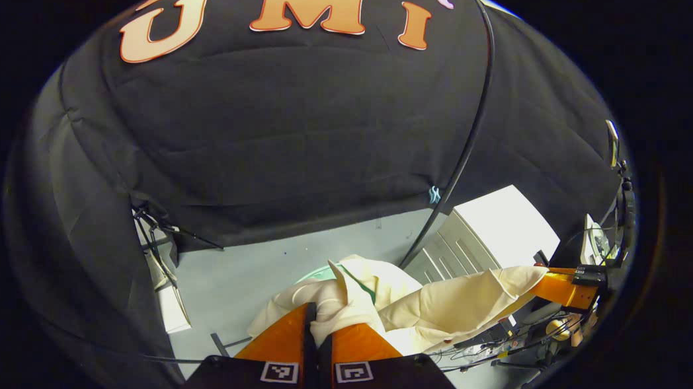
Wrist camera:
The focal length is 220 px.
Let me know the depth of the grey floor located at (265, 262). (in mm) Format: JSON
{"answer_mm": 865}

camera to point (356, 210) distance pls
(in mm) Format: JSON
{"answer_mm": 1099}

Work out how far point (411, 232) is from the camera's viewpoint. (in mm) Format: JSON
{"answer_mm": 1135}

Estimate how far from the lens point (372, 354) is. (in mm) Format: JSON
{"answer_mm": 68}

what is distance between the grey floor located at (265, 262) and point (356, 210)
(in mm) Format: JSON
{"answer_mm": 546}

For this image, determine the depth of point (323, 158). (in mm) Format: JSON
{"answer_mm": 818}

